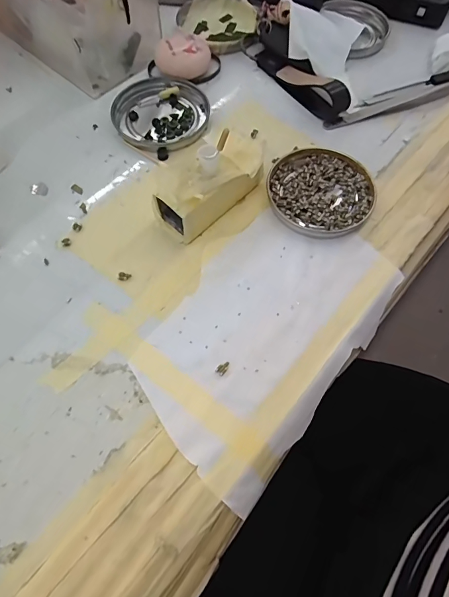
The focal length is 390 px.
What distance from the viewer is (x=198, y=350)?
0.790 feet

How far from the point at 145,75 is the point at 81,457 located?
31.5 cm

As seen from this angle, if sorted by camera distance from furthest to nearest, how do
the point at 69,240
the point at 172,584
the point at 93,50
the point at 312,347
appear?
the point at 93,50 > the point at 69,240 > the point at 312,347 > the point at 172,584

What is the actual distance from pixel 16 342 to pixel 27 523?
100 millimetres

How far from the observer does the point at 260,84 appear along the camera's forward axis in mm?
343

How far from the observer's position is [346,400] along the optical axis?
44.4 centimetres

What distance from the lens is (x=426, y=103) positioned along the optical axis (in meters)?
0.324

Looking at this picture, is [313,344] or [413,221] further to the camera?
[413,221]

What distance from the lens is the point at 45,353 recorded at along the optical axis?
0.797 feet

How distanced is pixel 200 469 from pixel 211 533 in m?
0.031

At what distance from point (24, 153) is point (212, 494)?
28.6cm

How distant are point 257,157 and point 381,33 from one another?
250 mm

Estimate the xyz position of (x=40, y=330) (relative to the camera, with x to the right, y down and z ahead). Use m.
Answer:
(-0.116, 0.020, 0.249)

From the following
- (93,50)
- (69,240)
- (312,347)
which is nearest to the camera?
(312,347)

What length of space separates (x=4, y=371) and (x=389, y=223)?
0.902 ft

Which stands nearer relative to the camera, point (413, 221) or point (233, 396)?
point (233, 396)

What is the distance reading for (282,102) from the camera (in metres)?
0.335

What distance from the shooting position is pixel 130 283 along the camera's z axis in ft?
0.852

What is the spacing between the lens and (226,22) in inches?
15.09

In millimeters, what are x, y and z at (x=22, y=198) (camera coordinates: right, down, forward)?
(-150, -75, 292)

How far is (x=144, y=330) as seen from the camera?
0.805 feet

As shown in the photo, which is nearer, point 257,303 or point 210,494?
point 210,494

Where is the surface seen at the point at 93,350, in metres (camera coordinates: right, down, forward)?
(-0.081, 0.032, 0.243)
